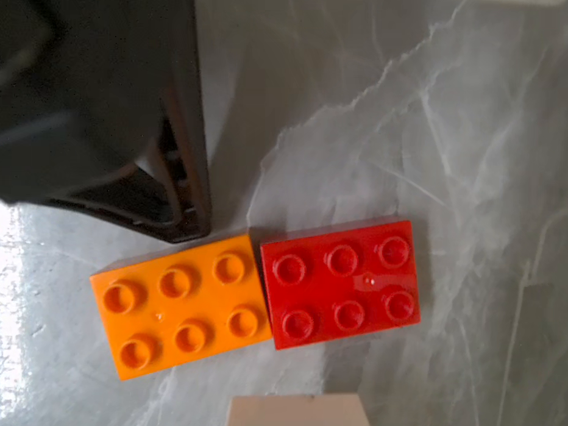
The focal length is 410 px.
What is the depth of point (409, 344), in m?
0.15
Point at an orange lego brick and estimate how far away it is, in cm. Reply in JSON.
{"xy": [180, 306], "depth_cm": 12.3}
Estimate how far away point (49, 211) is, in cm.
13.4
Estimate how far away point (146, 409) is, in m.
0.15
